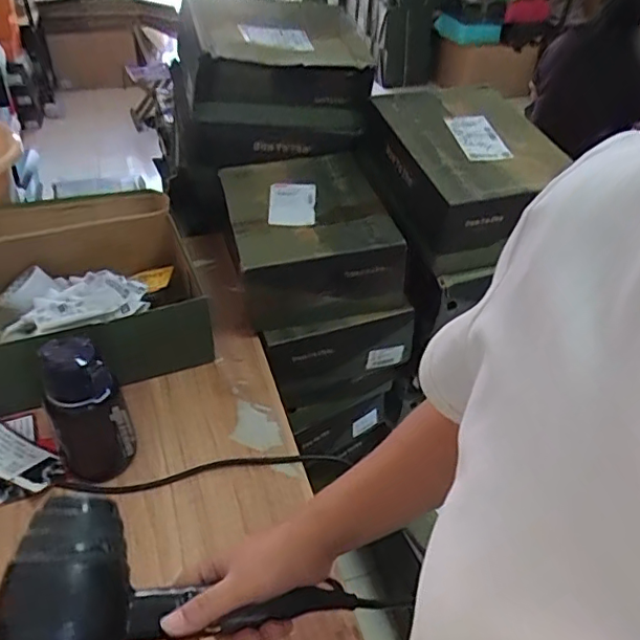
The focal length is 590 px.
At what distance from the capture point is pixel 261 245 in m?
0.890

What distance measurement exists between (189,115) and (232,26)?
0.597 feet

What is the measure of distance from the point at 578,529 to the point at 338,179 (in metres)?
0.936

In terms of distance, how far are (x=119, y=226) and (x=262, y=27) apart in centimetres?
46.2

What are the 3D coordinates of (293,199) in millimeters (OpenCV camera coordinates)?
(-46, -210, 1032)

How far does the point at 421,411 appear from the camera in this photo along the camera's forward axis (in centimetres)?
49.4

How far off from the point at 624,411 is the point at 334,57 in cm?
99.2

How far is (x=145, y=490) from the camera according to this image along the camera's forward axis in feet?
2.417

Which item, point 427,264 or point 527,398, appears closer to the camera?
point 527,398

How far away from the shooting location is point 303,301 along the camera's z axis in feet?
3.028

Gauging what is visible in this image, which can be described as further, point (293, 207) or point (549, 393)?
point (293, 207)

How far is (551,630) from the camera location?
195 millimetres

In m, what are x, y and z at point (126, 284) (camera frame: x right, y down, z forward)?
(-0.268, -0.049, 0.822)

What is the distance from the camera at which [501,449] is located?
0.242 m

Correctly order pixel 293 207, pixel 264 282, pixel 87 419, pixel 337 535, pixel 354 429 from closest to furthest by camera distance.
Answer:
pixel 337 535 → pixel 87 419 → pixel 264 282 → pixel 293 207 → pixel 354 429

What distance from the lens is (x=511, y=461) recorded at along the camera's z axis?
9.22 inches

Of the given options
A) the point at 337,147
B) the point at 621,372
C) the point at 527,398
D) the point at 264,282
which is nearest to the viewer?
the point at 621,372

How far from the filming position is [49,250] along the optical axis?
0.992 meters

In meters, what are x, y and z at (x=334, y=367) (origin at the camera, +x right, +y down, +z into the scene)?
(0.025, 0.081, 1.018)

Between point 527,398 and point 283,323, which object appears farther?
point 283,323

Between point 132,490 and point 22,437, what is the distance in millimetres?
182

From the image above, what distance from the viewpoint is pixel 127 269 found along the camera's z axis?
1.129 metres

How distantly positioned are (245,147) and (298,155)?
0.101 meters
